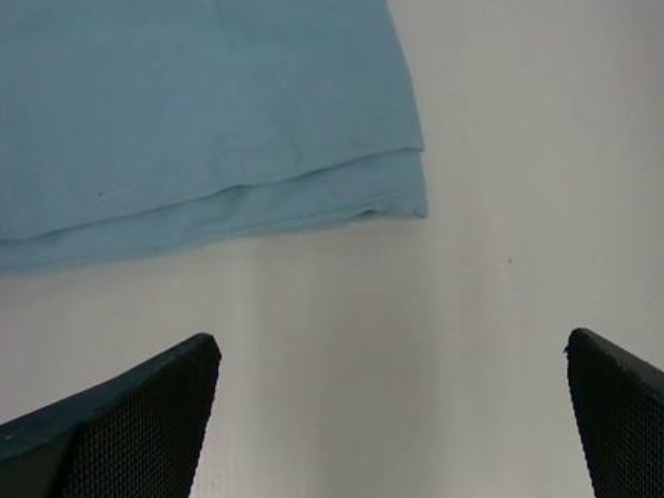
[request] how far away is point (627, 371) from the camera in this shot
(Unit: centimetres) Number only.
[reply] 10.7
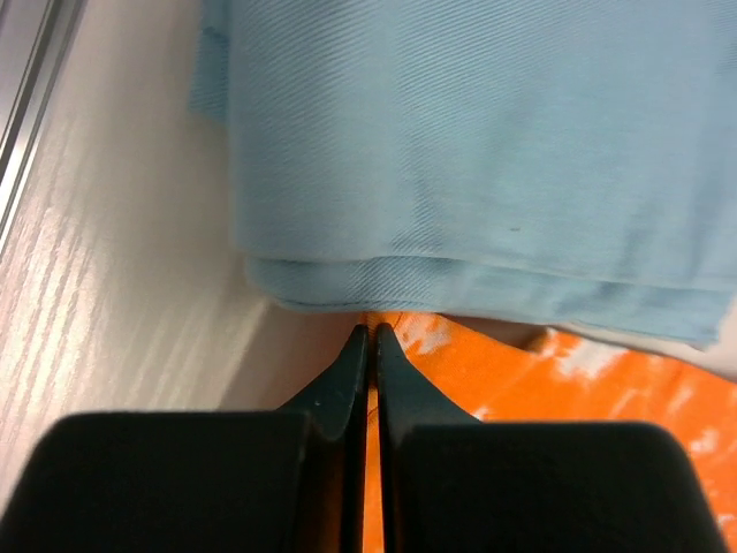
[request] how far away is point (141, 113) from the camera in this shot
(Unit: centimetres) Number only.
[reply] 13.7
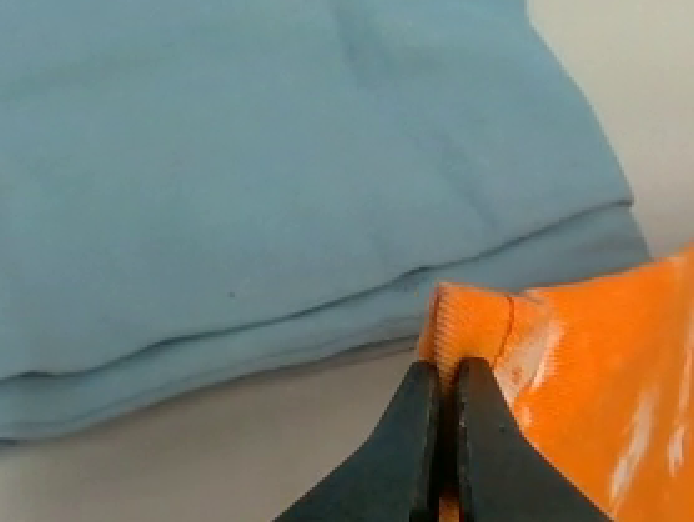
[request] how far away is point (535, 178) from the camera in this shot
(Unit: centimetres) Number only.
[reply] 46.4
